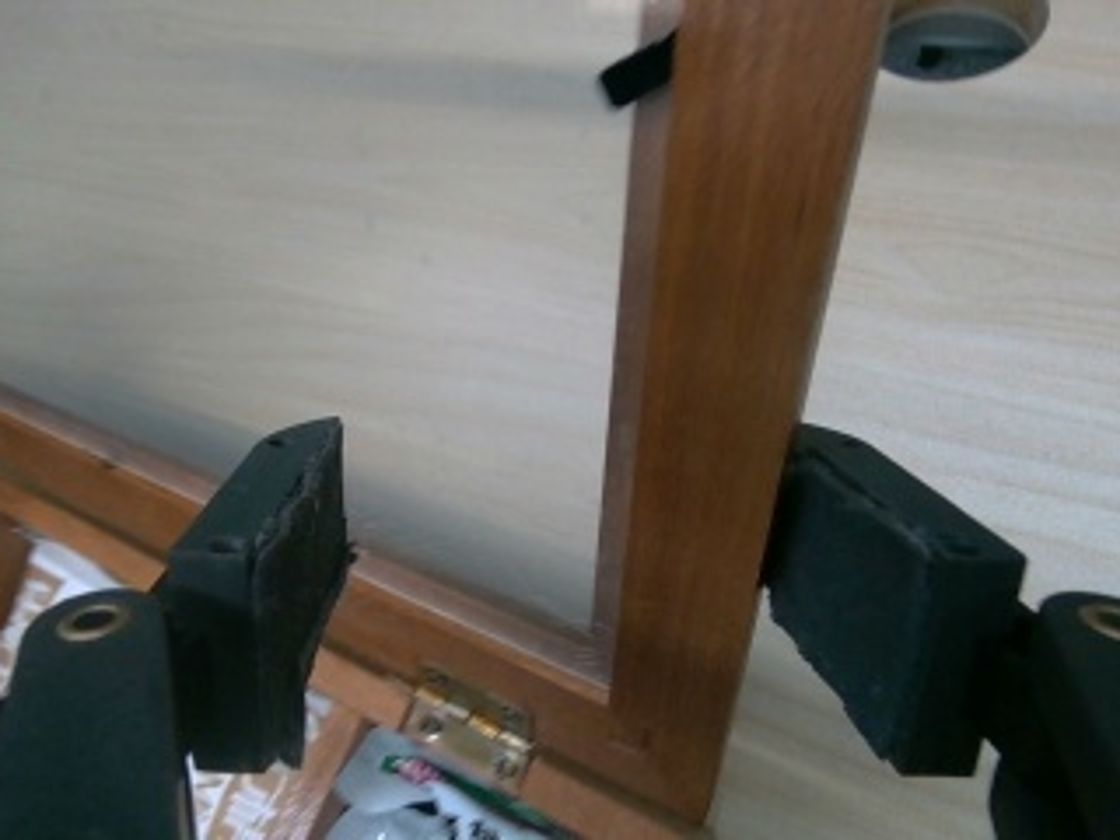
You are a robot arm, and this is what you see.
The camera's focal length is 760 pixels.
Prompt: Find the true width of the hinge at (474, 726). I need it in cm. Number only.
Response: 1.3

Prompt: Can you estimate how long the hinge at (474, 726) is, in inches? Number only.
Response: 0.9

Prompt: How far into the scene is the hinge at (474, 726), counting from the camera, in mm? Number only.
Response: 137

